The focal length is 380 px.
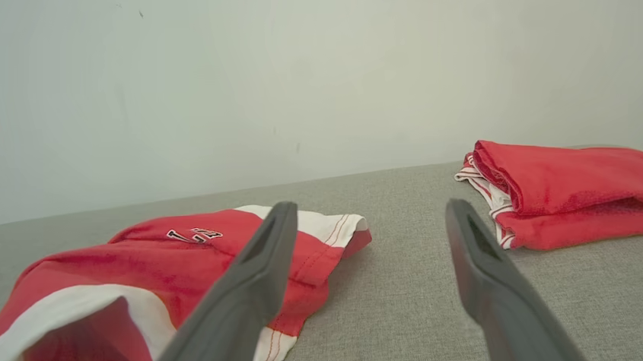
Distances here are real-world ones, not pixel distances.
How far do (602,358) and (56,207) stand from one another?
0.88m

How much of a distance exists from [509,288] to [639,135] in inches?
27.66

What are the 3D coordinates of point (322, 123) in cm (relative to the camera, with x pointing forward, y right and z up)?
(63.5, 0.3, 9.6)

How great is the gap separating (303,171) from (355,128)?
0.12m

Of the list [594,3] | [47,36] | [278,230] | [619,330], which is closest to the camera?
[278,230]

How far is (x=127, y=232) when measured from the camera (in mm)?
278

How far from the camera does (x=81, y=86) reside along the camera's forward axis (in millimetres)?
675

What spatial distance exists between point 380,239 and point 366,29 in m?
0.37

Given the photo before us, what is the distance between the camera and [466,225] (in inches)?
3.59

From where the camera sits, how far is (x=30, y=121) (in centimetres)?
71.3

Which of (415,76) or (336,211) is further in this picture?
(415,76)

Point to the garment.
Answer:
(125, 286)

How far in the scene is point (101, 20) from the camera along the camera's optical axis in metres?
0.63

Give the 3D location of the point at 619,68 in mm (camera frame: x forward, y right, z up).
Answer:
(521, 470, 181)

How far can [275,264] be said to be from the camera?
0.09m

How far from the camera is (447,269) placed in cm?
27.3

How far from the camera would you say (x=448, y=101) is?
58.7 cm

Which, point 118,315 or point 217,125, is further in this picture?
point 217,125
